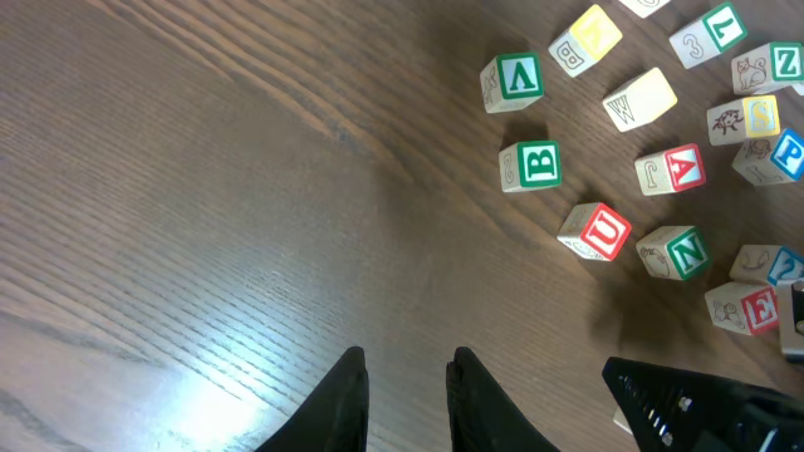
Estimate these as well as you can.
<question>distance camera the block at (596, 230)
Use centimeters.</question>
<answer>Somewhere near 27.4 cm.</answer>
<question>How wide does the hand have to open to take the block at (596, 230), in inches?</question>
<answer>It's about 1.6 in across.</answer>
